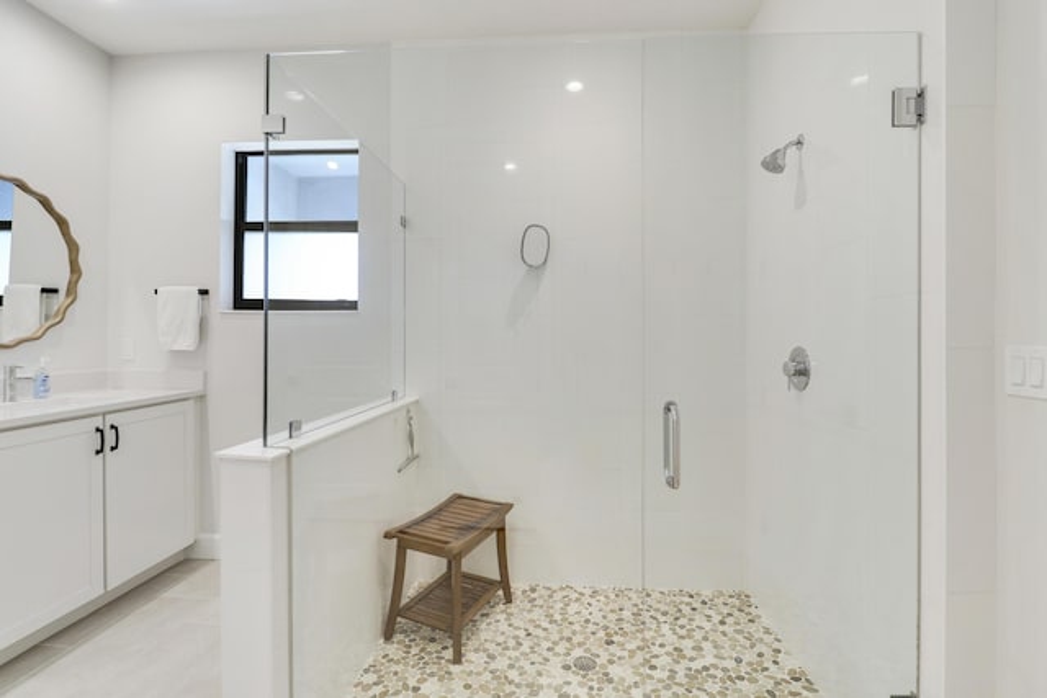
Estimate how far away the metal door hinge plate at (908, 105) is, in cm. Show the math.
Edge pixels: (908, 87), (908, 128)
Actual size: about 10.3 cm
Apparent size = 128 - 87 = 41 px
Focal length: about 530 px
Depth = focal length * actual size / apparent size = 530 * 10.3 / 41 = 133.1 cm
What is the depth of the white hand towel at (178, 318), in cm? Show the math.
Edge pixels: (178, 286), (178, 351)
Actual size: about 33.5 cm
Apparent size = 351 - 286 = 65 px
Depth = focal length * actual size / apparent size = 530 * 33.5 / 65 = 273.2 cm
